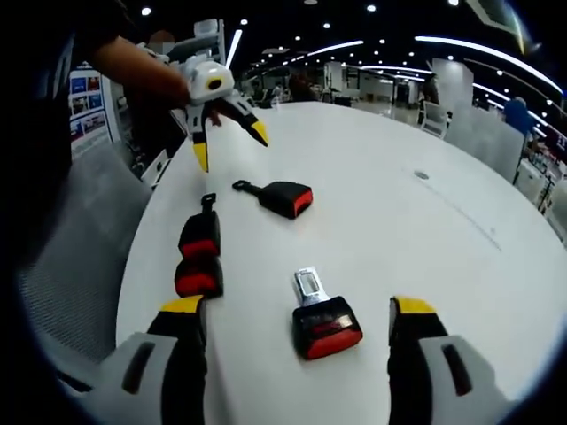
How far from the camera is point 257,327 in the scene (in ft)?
0.48

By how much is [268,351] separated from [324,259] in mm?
115

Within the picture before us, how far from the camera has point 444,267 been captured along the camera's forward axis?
169 mm

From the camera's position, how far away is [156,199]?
1.114 feet

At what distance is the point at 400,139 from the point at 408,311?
2.277ft

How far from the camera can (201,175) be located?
399mm

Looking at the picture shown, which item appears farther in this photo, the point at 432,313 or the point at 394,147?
the point at 394,147

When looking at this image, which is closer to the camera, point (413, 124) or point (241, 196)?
point (241, 196)

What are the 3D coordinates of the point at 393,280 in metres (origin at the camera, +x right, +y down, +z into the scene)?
(0.112, 0.067, 0.172)

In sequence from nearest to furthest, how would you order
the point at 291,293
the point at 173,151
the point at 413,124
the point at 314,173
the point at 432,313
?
the point at 432,313 < the point at 291,293 < the point at 314,173 < the point at 173,151 < the point at 413,124

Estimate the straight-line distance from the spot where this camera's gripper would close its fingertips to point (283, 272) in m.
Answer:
0.07

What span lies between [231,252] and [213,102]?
263 mm

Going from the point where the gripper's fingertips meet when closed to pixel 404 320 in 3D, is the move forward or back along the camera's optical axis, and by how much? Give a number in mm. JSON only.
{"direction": "back", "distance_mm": 54}

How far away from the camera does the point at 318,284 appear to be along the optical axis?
0.547 ft

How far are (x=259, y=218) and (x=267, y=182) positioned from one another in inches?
3.98

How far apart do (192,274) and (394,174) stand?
0.40m

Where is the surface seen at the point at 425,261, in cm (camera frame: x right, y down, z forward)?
(16.8, 5.4, 18.2)

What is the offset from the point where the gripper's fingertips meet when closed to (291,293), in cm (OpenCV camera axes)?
(-0.2, 1.3, 4.9)

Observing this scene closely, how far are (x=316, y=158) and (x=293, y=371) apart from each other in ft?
1.33

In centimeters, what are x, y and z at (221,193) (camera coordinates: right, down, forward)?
(-12.7, -4.5, 32.8)

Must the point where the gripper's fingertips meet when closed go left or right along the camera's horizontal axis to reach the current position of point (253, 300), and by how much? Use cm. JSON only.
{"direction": "left", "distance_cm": 4.0}

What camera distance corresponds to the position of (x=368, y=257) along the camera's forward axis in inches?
7.86

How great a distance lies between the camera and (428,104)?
176.8 cm

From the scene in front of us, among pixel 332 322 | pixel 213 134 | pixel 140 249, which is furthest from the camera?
pixel 213 134

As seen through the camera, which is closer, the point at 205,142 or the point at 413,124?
the point at 205,142

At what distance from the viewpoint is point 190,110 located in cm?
24.8

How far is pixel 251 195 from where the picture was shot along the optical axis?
313mm
